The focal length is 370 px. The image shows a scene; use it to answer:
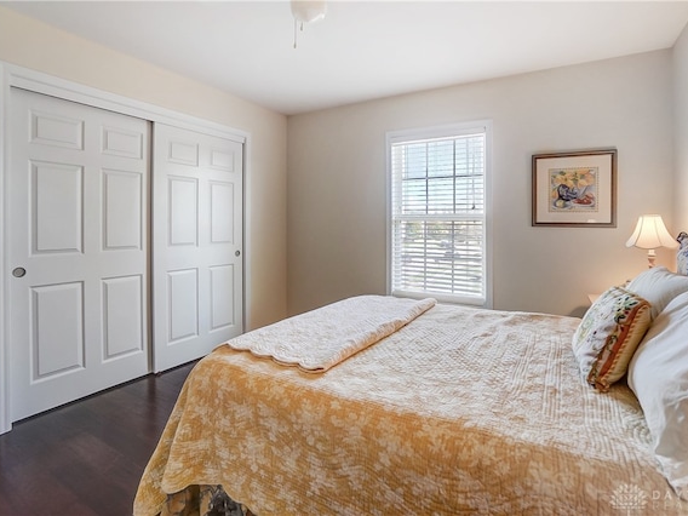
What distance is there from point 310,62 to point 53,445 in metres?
2.95

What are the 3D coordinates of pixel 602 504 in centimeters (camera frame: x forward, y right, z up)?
(75, 53, -50)

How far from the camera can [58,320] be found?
254 centimetres

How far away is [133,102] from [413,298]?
2779 millimetres

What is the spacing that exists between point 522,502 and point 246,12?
261 centimetres

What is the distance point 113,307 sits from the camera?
2.84 metres

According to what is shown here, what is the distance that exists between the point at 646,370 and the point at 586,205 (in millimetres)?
2218

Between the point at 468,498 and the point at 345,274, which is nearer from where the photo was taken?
the point at 468,498

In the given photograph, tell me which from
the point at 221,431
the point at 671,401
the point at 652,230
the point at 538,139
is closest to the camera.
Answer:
the point at 671,401

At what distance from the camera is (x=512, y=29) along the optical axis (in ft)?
7.66

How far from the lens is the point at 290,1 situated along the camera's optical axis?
6.77 feet

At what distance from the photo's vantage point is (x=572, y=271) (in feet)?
9.41

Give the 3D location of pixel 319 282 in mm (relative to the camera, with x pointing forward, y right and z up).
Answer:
(4059, -263, -269)

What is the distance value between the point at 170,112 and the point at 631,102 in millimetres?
3516

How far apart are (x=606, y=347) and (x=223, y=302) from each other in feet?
10.5

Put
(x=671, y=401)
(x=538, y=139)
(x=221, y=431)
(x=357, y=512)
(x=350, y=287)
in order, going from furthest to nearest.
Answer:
(x=350, y=287), (x=538, y=139), (x=221, y=431), (x=357, y=512), (x=671, y=401)

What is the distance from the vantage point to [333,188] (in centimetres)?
392

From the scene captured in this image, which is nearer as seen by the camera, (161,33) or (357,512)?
(357,512)

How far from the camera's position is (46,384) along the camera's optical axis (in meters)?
2.48

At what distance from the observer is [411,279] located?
11.7 ft

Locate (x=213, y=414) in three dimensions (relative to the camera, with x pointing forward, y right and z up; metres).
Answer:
(1.34, -0.46, -0.56)

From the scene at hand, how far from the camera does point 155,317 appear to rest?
122 inches

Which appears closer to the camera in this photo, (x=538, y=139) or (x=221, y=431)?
(x=221, y=431)
